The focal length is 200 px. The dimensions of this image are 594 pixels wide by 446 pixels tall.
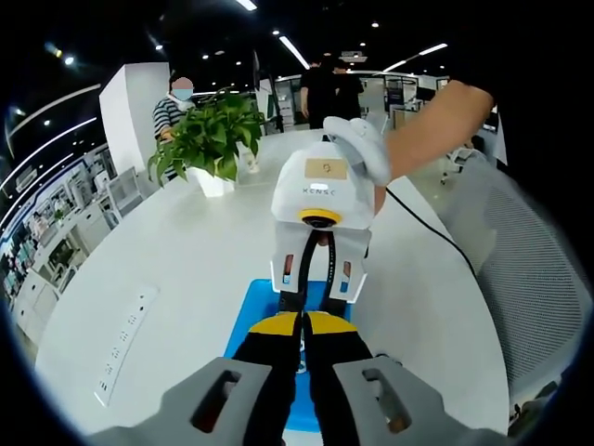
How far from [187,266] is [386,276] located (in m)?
0.37

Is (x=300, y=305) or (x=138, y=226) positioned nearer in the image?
(x=300, y=305)

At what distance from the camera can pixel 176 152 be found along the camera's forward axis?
1.500 ft

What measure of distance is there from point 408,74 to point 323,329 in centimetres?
681.5

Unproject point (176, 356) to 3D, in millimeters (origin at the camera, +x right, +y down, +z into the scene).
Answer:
(-176, 189, 189)

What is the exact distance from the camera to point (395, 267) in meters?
0.28

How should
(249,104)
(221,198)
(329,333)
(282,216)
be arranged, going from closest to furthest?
(329,333) < (282,216) < (249,104) < (221,198)

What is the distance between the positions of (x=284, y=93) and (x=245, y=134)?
6.19 metres

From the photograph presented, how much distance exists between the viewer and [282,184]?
0.12 m

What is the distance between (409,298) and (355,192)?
21.1 cm

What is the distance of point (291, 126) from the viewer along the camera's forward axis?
18.529 ft

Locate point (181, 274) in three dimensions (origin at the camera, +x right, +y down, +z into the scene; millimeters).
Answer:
(-238, 102, 331)

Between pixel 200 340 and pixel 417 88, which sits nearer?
pixel 200 340

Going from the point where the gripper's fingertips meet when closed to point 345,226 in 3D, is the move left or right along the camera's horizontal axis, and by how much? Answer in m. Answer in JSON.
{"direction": "right", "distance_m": 0.029}

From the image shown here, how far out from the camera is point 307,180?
0.11 meters

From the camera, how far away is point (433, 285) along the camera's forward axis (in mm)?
236

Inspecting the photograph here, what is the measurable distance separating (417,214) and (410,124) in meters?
0.25

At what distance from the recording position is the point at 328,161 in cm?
11.5

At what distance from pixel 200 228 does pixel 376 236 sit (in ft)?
1.39

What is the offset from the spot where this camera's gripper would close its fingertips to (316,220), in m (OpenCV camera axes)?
(0.006, -0.060, 0.009)

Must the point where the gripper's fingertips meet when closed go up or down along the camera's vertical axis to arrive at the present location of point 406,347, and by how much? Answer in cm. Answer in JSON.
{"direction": "down", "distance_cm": 9.0}

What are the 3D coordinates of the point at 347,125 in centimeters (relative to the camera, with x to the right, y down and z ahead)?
(3.1, -6.4, 11.5)

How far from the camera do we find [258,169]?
30.38 inches

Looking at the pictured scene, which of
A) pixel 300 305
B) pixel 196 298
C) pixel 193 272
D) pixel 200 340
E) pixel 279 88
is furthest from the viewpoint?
pixel 279 88

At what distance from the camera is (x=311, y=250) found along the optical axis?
0.588 feet

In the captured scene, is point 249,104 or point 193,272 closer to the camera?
point 193,272

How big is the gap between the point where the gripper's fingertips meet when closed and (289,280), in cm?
5.6
